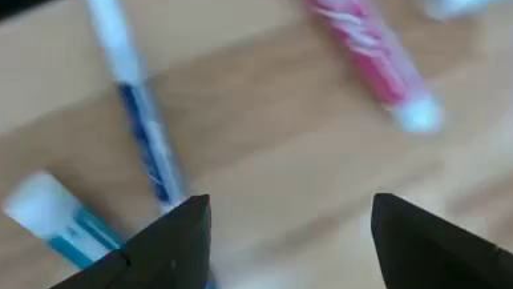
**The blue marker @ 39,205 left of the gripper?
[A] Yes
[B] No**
A

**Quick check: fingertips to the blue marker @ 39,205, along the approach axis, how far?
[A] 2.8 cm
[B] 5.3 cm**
A

